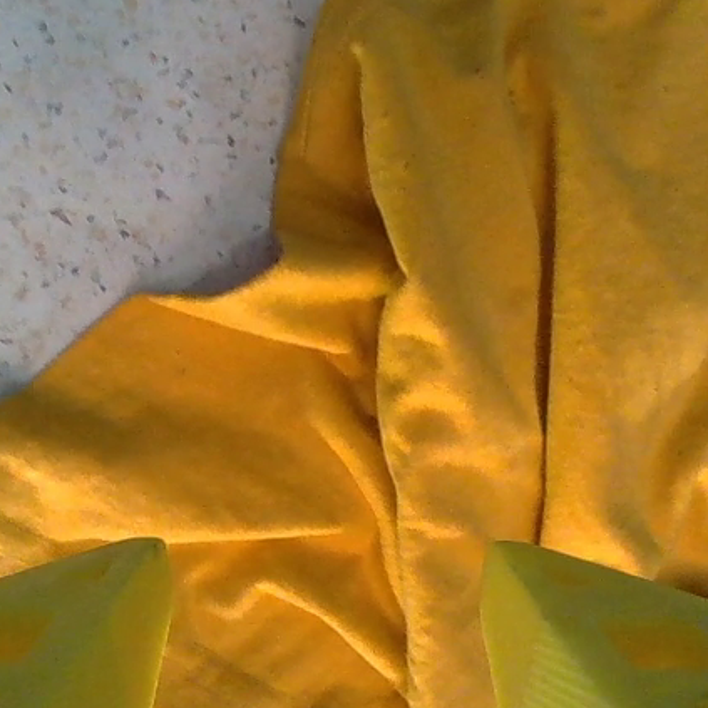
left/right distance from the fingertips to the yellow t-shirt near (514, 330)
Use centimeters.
Maybe 5.4 centimeters right.

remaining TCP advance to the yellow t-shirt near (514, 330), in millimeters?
Something like 100 millimeters.

